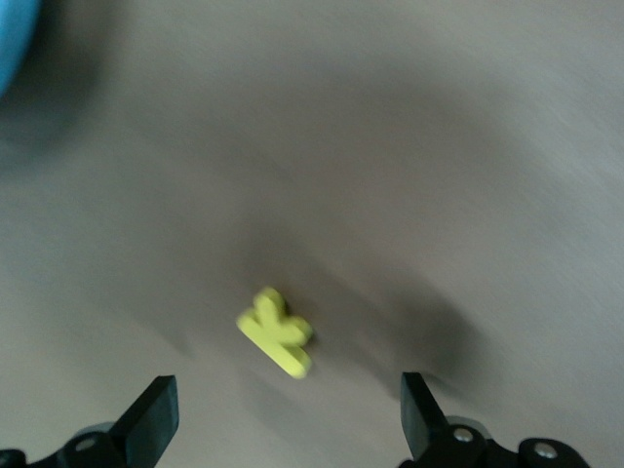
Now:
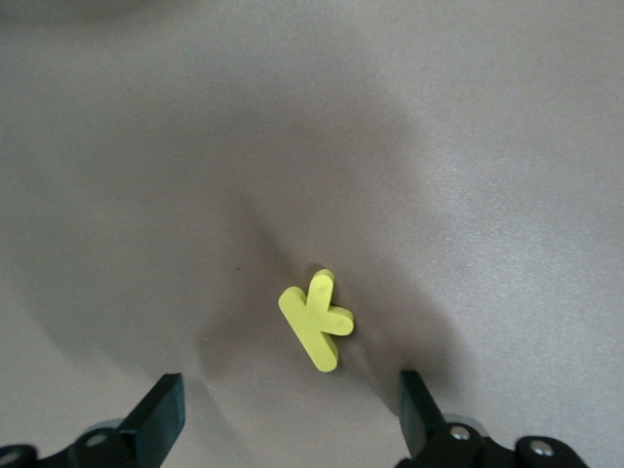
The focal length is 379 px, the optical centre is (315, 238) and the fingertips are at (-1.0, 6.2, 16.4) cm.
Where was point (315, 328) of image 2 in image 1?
[274, 340]
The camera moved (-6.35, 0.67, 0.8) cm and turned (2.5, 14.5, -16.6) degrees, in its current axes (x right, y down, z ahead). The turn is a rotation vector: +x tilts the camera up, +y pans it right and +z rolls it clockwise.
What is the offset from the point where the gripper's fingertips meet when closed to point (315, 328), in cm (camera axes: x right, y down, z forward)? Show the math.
Match in image 1: (274, 340)
Lens distortion: small
Without the rotation = (274, 340) rotated by (-2.5, -14.5, 16.6) degrees = (139, 334)
Parallax in x = 139 − 315 = -176 px
Pixels from centre = 139 − 315 = -176 px
Depth = (focal length × move right − pixels from centre × move ahead) ÷ parallax = (379 × (-6.35) − (-176) × 0.8) ÷ (-176) = (-2406.65 − (-140.8)) ÷ (-176) = -2265.85 ÷ (-176) = 12.9 cm
Right of the camera = (x − centre x) × depth ÷ focal length = (315 − 315) × 12.9 ÷ 379 = 0.0 cm
Down from the camera = (y − centre y) × depth ÷ focal length = (328 − 238) × 12.9 ÷ 379 = 3.1 cm
Offset = (right, down, depth) − fingertips = (0.0, 3.1, 12.9) − (-1.0, 6.2, 16.4) = (1.0, -3.1, -3.5) cm
Between the fingers? no
